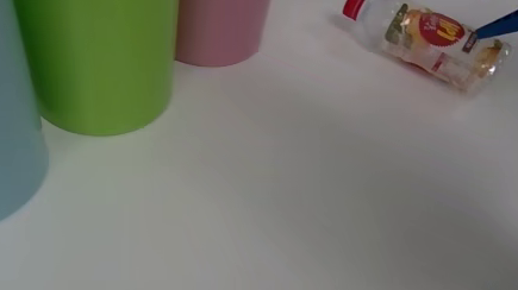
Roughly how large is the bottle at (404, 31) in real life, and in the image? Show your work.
Real size ≈ 19.9 cm
Edge pixels: (346, 5), (494, 72)
Size in the image = sqrt((494 - 346)^2 + (72 - 5)^2) = 162 px
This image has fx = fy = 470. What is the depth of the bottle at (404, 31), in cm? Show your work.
Distance from the camera = focal length * real size / size in the image = 470 * 19.9 / 162 = 57.7 cm
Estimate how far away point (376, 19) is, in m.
0.578
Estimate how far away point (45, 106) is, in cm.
41.3
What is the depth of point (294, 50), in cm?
57.8
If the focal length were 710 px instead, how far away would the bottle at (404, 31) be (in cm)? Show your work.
Distance from the camera = focal length * real size / size in the image = 710 * 19.9 / 162 = 87.2 cm
